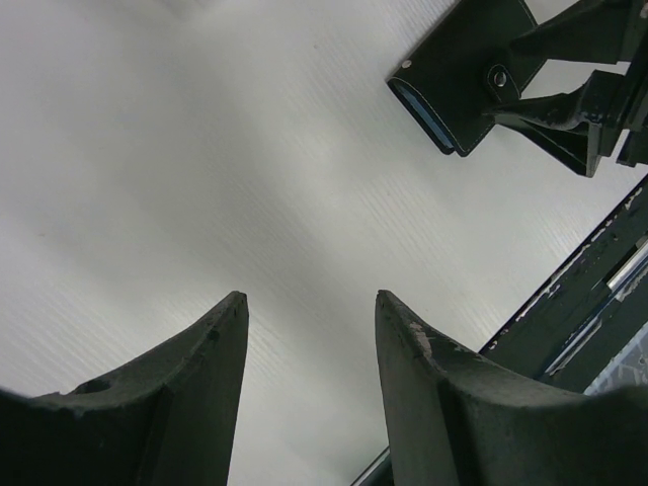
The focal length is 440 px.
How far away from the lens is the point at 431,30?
0.306 m

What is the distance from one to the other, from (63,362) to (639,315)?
0.485 meters

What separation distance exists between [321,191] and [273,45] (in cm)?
9.8

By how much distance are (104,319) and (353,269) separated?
16.9 centimetres

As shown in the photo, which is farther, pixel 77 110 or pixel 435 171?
pixel 435 171

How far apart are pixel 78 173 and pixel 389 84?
0.207 m

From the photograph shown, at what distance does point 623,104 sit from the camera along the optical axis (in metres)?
0.182

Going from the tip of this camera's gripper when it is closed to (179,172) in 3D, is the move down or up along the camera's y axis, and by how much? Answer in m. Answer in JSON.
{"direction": "up", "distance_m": 0.063}

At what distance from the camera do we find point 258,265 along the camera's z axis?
0.296 meters

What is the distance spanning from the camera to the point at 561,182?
0.365 meters

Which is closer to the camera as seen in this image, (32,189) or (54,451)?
(54,451)

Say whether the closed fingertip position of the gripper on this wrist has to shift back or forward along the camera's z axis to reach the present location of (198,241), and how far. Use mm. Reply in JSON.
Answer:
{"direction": "forward", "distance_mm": 132}

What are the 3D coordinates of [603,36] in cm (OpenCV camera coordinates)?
(15.6, -11.5, 24.4)

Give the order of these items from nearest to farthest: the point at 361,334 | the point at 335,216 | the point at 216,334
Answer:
1. the point at 216,334
2. the point at 335,216
3. the point at 361,334

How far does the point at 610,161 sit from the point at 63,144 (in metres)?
0.418

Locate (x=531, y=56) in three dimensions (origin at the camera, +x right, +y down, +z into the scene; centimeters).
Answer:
(13.8, -12.5, 29.3)

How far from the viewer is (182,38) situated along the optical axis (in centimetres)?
25.9

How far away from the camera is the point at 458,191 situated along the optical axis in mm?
335

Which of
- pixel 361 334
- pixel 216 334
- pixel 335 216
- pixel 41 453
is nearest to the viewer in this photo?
pixel 41 453

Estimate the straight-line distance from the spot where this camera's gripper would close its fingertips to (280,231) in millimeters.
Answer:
152

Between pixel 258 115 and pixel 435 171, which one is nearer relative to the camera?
pixel 258 115

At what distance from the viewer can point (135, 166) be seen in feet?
0.860

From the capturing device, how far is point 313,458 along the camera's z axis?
335 millimetres

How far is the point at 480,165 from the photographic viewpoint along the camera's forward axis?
33.7cm

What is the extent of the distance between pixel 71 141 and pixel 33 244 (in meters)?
0.065

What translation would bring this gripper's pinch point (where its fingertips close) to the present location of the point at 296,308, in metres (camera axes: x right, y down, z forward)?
(-0.015, 0.027, 0.161)

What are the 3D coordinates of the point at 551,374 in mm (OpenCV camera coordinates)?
(202, 117, 390)
